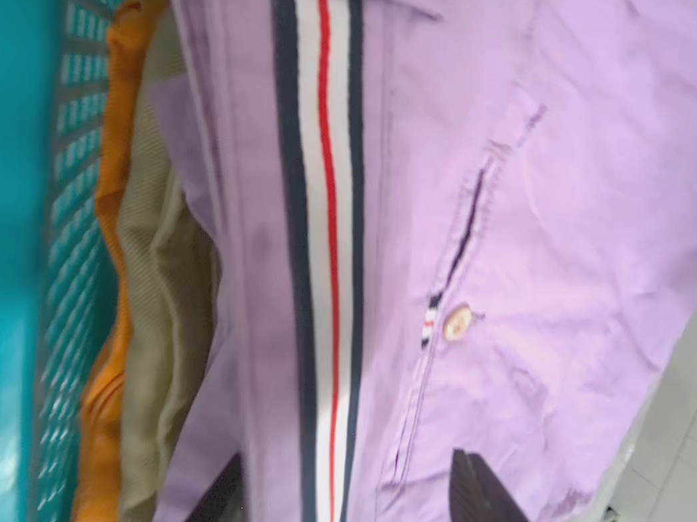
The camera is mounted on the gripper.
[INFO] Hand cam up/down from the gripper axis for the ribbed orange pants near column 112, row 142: Up
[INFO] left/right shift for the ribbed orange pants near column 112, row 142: 8.0 cm left
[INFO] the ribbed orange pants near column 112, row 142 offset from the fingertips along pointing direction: 6.9 cm
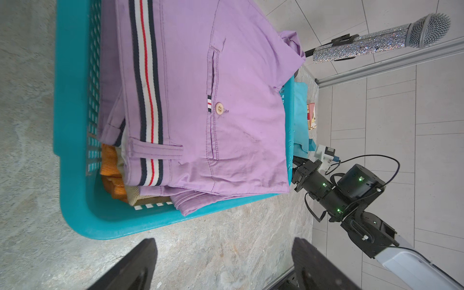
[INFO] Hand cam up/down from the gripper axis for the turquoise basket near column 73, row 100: Up
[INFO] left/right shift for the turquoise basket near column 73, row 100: 11.1 cm left
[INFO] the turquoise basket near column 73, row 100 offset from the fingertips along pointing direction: 5.5 cm
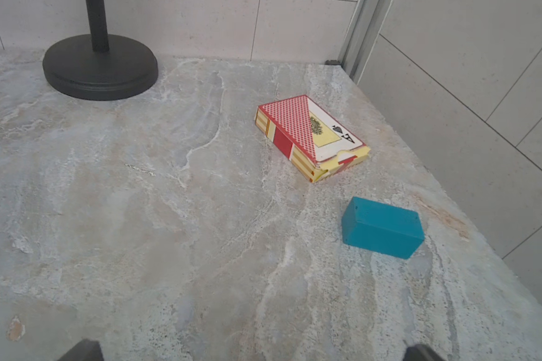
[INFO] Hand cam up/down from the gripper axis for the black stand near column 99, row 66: Up
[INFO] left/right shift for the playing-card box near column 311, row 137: 5.3 cm right
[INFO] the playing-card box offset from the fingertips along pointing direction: 22.7 cm
